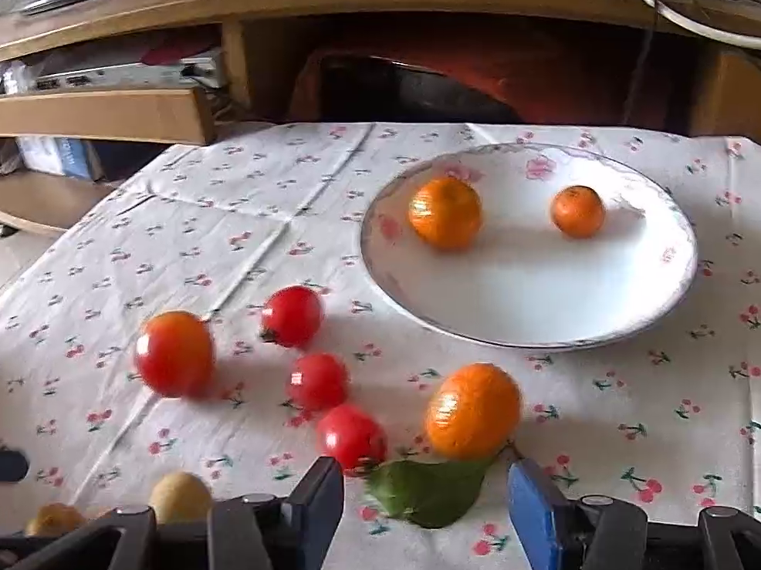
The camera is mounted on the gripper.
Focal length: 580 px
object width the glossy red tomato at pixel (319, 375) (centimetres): 3
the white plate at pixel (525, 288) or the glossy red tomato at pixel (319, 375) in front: glossy red tomato
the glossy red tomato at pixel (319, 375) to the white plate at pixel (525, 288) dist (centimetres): 12
